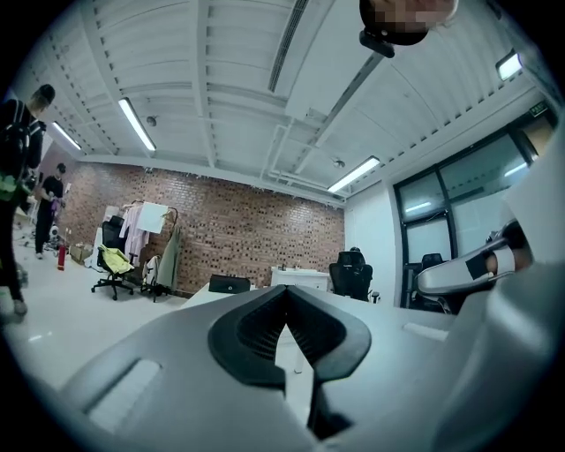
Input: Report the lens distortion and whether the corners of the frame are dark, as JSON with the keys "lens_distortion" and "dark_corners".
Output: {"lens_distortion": "strong fisheye", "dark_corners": true}
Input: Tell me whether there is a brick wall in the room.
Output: Yes, there is.
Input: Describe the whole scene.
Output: A wide-angle view looks past a gripper into a bright indoor room with a white beamed ceiling and a brick back wall. Office chairs and a rack of hanging clothes stand toward the back, and two people in dark clothes are on the left. Dark-framed windows are on the right, and part of another person's head shows at the top.
Input: Distance from the spot at pixel [268, 230] to the black office chair at [350, 274]?
Output: about 177 cm
